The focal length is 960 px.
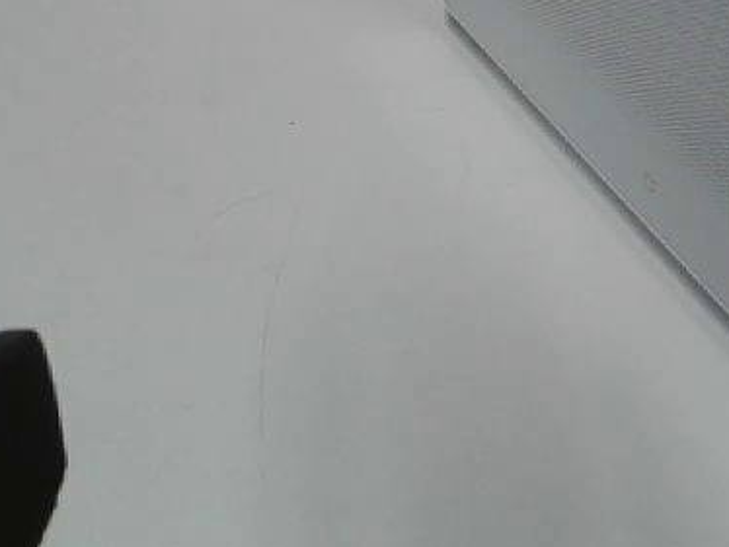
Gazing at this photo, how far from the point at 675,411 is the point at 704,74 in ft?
0.42

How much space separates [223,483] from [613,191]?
211 millimetres

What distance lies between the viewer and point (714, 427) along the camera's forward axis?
0.36m

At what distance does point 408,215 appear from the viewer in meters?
0.43

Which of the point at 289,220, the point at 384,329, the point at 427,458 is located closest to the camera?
the point at 427,458

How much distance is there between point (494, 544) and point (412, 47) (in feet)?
0.86

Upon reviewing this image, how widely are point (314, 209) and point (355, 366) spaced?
8.3 cm

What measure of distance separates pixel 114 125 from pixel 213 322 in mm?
130

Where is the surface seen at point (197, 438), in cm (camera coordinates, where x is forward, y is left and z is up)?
(37.2, 6.1, -6.0)

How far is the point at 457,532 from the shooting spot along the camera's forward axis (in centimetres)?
34.5

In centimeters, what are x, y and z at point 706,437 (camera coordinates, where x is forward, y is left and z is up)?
(36.1, -12.8, -6.1)

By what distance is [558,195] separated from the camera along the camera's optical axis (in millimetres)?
433

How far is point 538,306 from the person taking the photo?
15.64 inches

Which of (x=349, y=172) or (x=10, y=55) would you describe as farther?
(x=10, y=55)

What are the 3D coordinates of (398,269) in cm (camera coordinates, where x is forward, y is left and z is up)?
(41.2, -1.5, 0.2)

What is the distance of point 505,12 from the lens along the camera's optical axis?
449 mm

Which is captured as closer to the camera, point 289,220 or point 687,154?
point 687,154

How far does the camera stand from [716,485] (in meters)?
0.35

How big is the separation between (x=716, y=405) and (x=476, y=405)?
0.301 ft

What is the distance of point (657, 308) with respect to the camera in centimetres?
39.4

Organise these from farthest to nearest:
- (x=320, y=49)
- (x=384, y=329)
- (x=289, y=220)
(x=320, y=49)
(x=289, y=220)
(x=384, y=329)

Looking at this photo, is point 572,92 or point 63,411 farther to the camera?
point 572,92

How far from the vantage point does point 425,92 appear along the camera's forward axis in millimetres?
476
